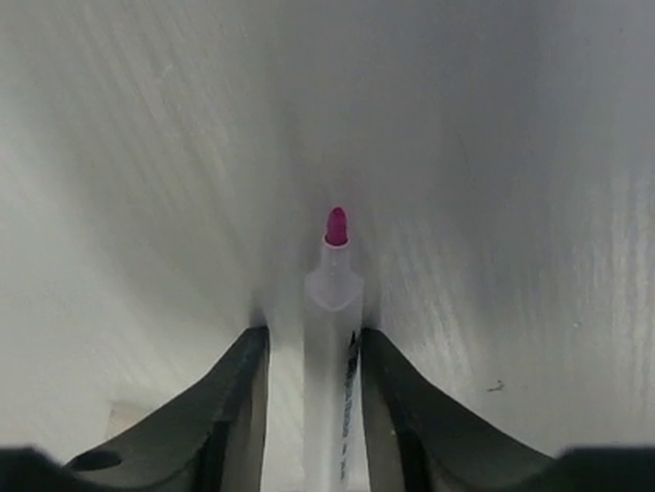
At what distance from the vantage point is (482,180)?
0.119 metres

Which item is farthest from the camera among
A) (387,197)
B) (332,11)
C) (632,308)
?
(632,308)

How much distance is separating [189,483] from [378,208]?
2.85 inches

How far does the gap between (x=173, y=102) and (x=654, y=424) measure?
15.6cm

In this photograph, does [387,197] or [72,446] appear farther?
[72,446]

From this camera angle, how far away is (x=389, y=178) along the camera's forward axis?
11.9 centimetres

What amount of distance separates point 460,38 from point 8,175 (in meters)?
0.087

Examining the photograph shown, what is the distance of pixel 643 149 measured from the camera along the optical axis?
0.115m

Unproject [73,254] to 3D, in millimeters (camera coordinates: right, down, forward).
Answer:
(-54, 2, 132)

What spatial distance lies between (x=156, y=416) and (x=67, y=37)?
62 millimetres

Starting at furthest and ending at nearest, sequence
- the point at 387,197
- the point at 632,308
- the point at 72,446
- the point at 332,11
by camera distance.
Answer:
the point at 72,446, the point at 632,308, the point at 387,197, the point at 332,11

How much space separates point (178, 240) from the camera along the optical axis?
0.129m

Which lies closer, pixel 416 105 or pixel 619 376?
pixel 416 105

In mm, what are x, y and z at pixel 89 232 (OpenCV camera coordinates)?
(-49, -3, 128)

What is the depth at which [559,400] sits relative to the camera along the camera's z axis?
16.7cm

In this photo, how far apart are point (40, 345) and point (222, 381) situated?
2.77 inches

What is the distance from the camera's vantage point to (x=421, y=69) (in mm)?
104

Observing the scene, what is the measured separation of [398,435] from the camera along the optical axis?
0.083m

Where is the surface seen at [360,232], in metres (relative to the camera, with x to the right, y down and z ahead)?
(0.007, -0.003, 0.128)

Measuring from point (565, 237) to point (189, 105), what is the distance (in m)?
0.079

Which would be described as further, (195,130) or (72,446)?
(72,446)

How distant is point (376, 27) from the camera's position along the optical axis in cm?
10.0

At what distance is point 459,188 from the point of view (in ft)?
0.395
